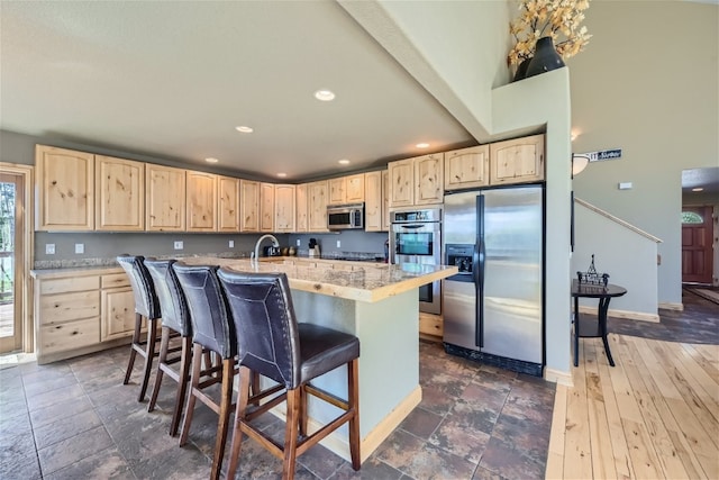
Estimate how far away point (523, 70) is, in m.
3.10
